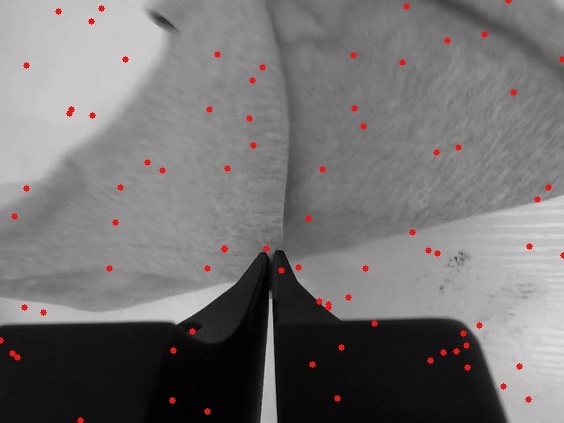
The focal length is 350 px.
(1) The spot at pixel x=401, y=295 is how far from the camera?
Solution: 192 mm
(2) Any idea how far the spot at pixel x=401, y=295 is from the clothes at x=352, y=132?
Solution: 95 mm
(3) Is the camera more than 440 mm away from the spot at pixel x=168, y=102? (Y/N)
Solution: N
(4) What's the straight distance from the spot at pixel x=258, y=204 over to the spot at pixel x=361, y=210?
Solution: 66 mm
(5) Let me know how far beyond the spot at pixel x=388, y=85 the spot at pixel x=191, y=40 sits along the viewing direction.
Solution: 51 mm
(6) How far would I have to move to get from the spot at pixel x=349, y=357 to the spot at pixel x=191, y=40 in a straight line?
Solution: 253 mm
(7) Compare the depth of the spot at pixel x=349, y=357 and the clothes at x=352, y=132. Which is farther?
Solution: The clothes at x=352, y=132
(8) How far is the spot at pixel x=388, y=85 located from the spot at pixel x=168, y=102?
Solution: 152 mm
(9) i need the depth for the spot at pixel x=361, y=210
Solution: 197 mm
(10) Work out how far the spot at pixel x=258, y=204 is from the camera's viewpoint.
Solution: 222 mm
